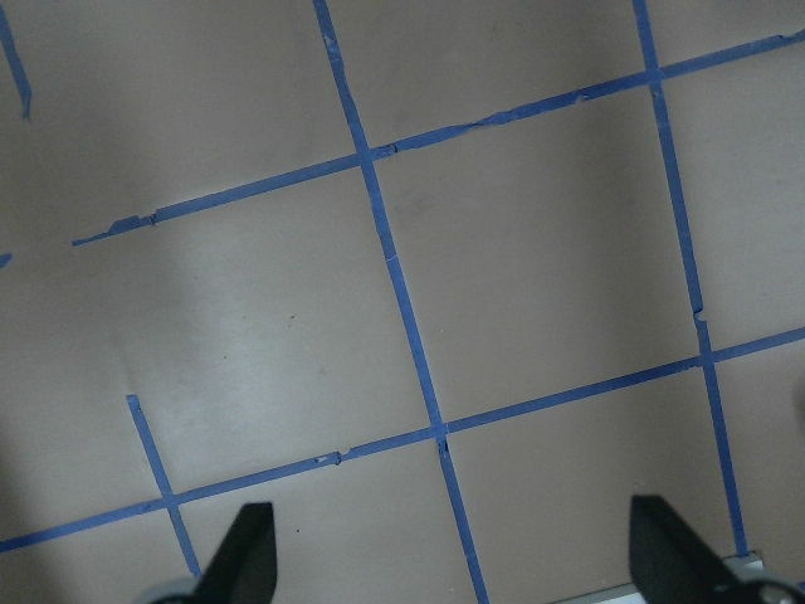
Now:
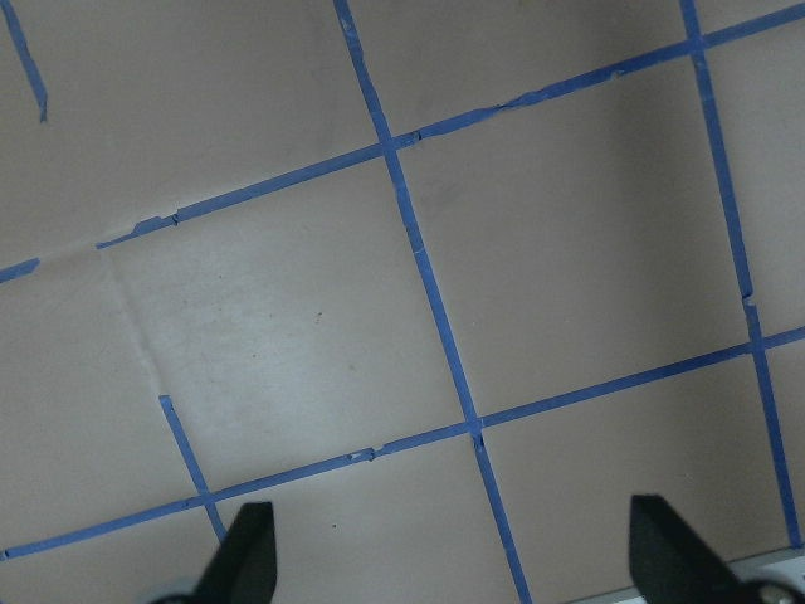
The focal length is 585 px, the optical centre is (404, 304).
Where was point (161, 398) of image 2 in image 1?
[129, 397]
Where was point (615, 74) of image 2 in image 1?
[580, 99]
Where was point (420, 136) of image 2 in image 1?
[396, 149]
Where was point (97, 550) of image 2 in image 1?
[54, 553]
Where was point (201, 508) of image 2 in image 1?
[164, 511]
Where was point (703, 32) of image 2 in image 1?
[660, 64]
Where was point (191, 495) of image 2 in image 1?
[154, 497]
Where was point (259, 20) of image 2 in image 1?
[245, 32]
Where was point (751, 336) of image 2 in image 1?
[701, 350]
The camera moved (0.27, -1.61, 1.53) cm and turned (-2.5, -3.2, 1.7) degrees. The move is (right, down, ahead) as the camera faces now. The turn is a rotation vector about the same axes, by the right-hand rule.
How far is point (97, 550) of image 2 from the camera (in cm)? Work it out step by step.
Same point in image 1: (54, 553)
Lens distortion: small
Corrected for the turn = (54, 553) rotated by (2.5, 3.2, -1.7) degrees = (109, 526)
Disparity in y = 526 - 550 = -24 px
Pixels from centre = 526 - 304 = 222 px
Depth = (focal length · move down - pixels from centre · move ahead) / disparity = (585 · (-1.61) - 222 · 1.53) / (-24) = (-941.85 - 339.66) / (-24) = -1281.51 / (-24) = 53.4 cm
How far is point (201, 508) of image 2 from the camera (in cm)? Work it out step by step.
Same point in image 1: (164, 511)
Lens distortion: small
Corrected for the turn = (164, 511) rotated by (2.5, 3.2, -1.7) degrees = (210, 485)
Disparity in y = 485 - 508 = -23 px
Pixels from centre = 485 - 304 = 181 px
Depth = (focal length · move down - pixels from centre · move ahead) / disparity = (585 · (-1.61) - 181 · 1.53) / (-23) = (-941.85 - 276.93) / (-23) = -1218.78 / (-23) = 53.0 cm
